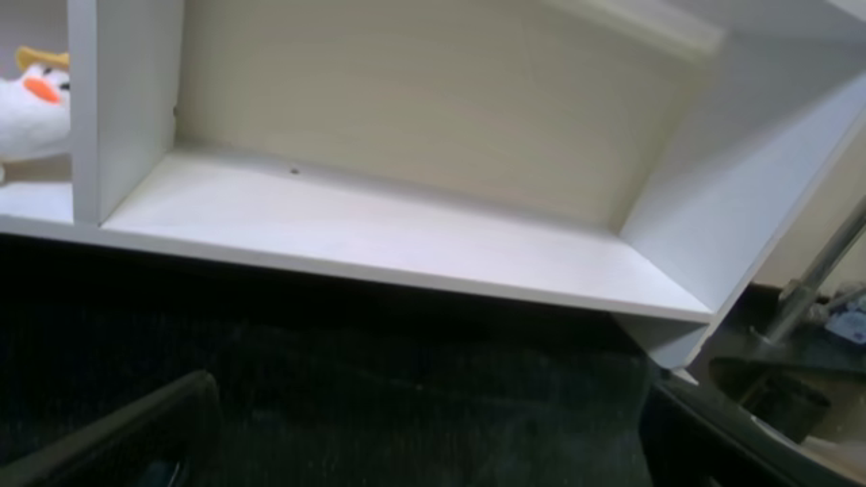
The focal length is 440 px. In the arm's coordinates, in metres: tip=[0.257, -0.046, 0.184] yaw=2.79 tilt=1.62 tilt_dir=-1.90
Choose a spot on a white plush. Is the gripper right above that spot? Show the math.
White plush: pixel (34, 119)
Where the gripper would land: below the picture
Gap right in the picture: about -0.235 m
Gap up in the picture: about 0.183 m
Picture right, in the arm's axes = (cos(yaw), sin(yaw)) = (cos(2.79), sin(2.79)) = (-0.939, 0.344)
Picture up, in the arm's axes = (-sin(yaw), cos(yaw)) = (-0.344, -0.939)
Move = gap right * picture right + gap up * picture up = -0.235 * (-0.939, 0.344) + 0.183 * (-0.344, -0.939) = (0.158, -0.253) m
New position = tip + move = (0.257, -0.046) + (0.158, -0.253) = (0.415, -0.299) m
Length of the move = sqrt(0.158^2 + (-0.253)^2) = 0.298 m
Lined up (within 0.02 m)? 0.298 >= 0.02, so no
